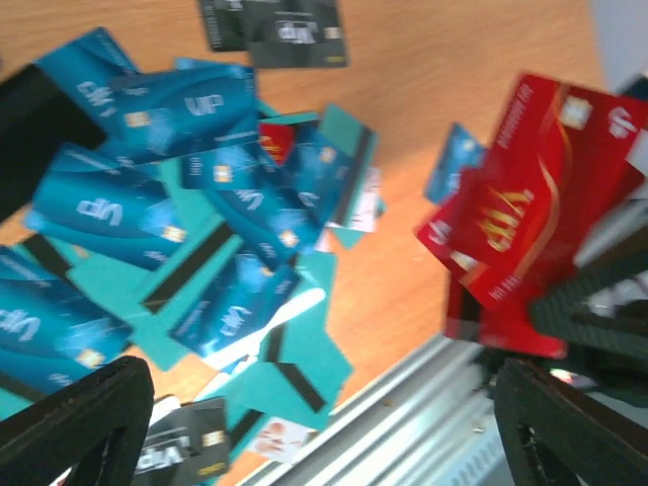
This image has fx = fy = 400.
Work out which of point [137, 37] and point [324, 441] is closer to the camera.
point [137, 37]
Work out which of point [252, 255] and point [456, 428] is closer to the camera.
point [252, 255]
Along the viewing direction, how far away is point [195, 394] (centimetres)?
26.3 centimetres
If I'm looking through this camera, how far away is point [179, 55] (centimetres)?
25.4 centimetres
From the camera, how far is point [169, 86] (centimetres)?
24.9 centimetres
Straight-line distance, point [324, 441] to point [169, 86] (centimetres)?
29.2 centimetres
